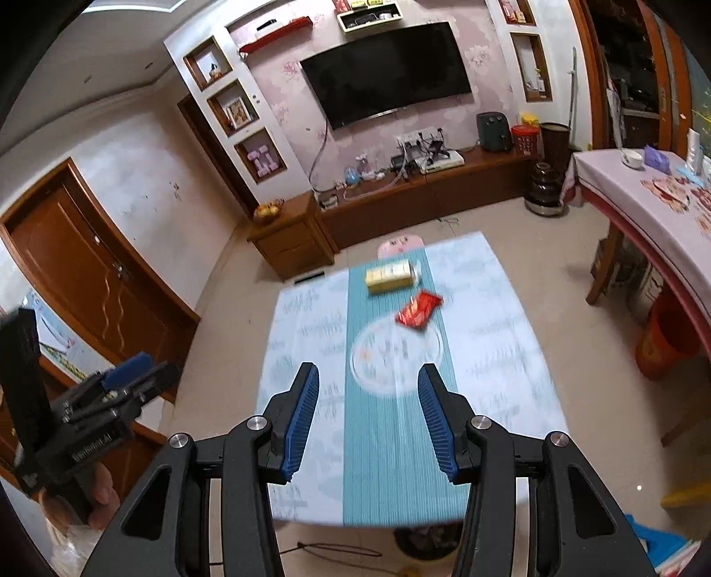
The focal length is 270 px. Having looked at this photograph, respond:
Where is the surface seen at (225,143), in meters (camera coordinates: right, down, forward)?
(-1.065, -1.241, 1.630)

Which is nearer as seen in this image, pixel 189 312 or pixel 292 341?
pixel 292 341

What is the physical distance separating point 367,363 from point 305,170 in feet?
6.376

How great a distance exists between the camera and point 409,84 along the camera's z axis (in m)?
1.498

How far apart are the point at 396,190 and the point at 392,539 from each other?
77.75 inches

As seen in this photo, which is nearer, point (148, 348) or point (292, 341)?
point (292, 341)

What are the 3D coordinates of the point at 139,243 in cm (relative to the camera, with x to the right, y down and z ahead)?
(-206.4, -57.3, 182.4)

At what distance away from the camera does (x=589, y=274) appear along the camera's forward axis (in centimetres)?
117.8

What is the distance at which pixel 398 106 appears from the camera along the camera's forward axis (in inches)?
64.17

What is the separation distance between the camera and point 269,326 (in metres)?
1.861

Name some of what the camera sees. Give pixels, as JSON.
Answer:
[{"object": "wooden door", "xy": [89, 275]}, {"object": "orange bucket", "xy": [662, 341]}, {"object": "dark trash bin", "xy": [423, 539]}]

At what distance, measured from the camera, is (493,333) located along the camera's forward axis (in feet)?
1.733

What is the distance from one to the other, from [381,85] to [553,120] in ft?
4.993

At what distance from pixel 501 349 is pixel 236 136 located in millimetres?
2162

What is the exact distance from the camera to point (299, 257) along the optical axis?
198.9 centimetres

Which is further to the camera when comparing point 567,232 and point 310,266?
point 310,266

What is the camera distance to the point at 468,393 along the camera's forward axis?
1.544ft

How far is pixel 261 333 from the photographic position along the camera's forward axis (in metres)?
1.861
